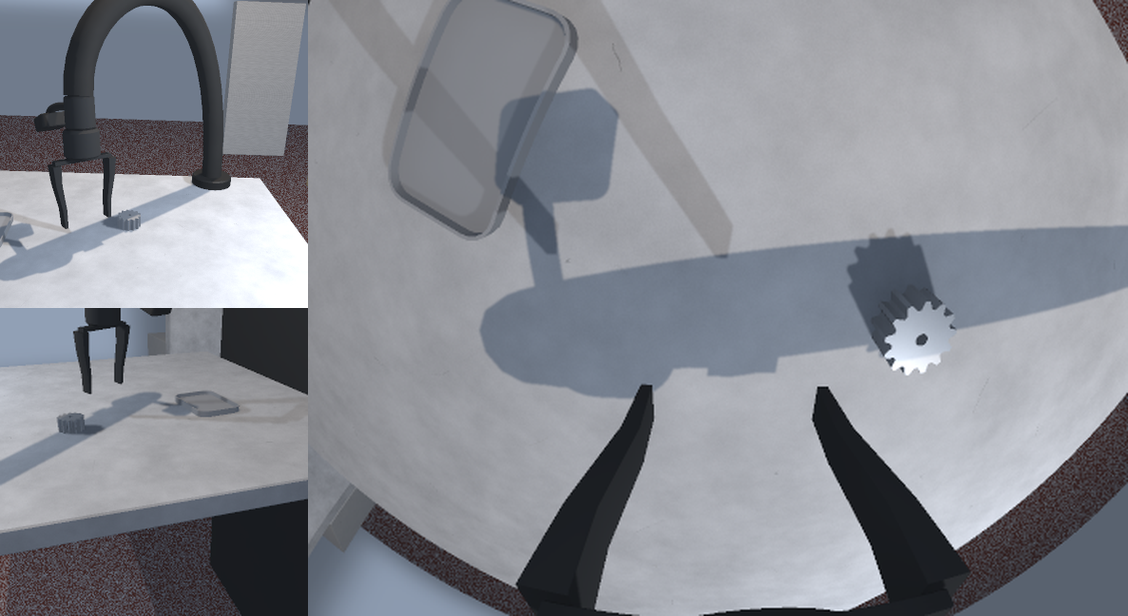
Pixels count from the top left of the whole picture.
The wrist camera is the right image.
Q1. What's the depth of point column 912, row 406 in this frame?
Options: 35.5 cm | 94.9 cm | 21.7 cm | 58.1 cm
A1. 21.7 cm

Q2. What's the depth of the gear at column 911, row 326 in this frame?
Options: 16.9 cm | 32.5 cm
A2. 16.9 cm

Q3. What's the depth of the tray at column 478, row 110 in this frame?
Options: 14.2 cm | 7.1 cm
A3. 14.2 cm

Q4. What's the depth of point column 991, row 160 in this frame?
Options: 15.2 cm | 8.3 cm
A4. 15.2 cm

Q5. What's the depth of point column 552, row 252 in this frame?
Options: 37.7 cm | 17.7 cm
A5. 17.7 cm

